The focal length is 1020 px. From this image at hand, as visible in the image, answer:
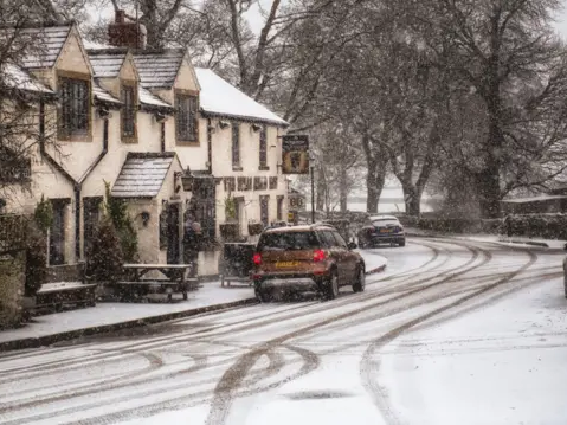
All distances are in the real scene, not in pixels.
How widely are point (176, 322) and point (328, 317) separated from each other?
314cm

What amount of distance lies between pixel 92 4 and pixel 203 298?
92.9ft

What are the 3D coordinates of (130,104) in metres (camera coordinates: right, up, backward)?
(-4.42, 3.12, -29.50)

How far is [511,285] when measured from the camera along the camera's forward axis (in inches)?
1055

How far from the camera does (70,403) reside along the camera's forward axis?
37.2 feet

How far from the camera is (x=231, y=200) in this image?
3618 centimetres

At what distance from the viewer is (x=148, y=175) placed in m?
28.9

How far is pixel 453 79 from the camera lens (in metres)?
60.5

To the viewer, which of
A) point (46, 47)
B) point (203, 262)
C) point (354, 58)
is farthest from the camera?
point (354, 58)

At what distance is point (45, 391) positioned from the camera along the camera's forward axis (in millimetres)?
12219

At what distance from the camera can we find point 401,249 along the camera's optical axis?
4980 cm

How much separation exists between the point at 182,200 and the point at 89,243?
3.83 metres

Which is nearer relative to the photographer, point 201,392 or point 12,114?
point 201,392

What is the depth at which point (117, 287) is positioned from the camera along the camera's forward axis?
83.5ft

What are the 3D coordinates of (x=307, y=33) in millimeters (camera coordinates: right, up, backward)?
(1185, 8966, -51449)

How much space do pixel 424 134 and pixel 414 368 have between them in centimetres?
5436

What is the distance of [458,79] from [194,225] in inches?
1296

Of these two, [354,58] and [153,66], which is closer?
[153,66]

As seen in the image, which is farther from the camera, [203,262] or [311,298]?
[203,262]

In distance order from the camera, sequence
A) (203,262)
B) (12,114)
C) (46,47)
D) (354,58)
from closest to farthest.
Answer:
(12,114), (46,47), (203,262), (354,58)

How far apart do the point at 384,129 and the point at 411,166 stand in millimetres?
3150

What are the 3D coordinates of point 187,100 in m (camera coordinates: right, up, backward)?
(-3.12, 3.66, -33.29)

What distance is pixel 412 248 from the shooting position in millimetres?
50504
